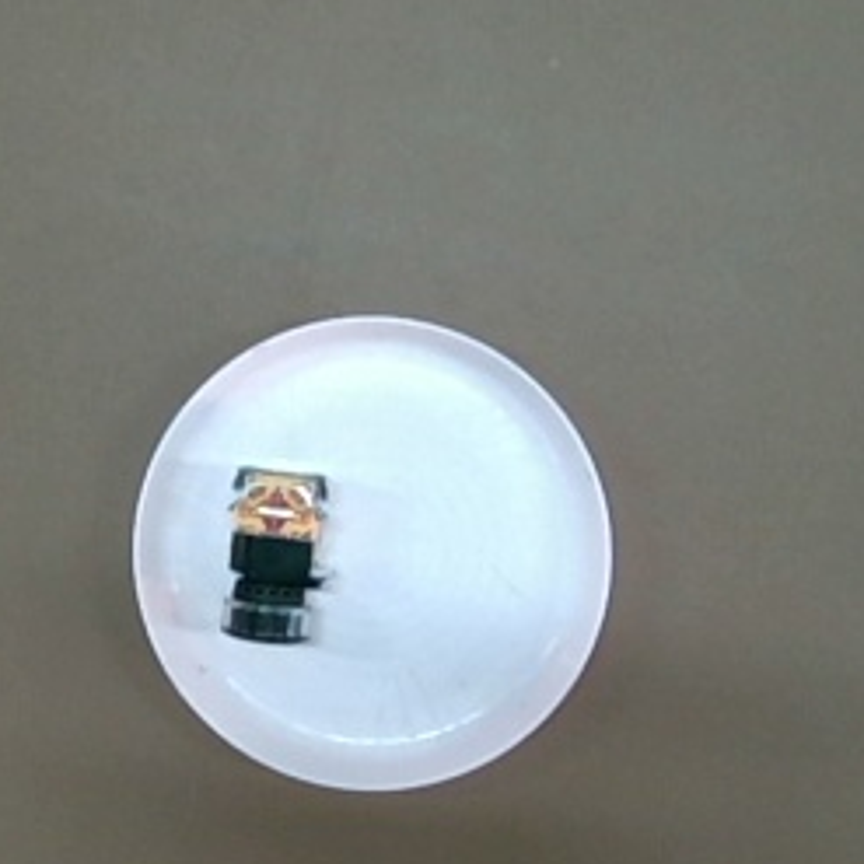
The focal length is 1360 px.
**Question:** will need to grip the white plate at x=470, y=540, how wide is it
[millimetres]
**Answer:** 184

